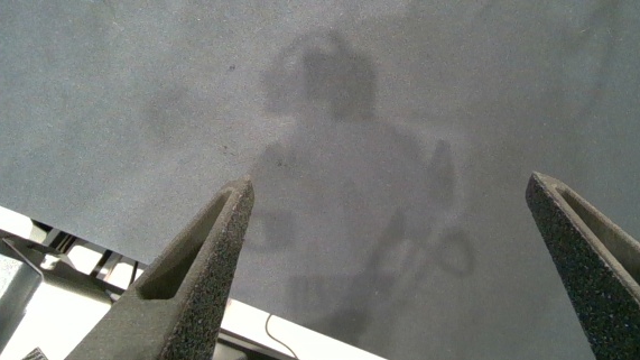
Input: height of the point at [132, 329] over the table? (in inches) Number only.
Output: 6
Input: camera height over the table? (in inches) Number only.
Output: 8
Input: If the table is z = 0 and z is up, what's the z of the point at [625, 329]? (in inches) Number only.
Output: 6
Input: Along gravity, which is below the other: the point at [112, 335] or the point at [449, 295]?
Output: point at [449, 295]
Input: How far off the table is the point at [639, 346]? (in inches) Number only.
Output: 6
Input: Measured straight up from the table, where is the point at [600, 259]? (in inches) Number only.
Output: 6
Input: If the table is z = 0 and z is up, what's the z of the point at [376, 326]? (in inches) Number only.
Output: 0
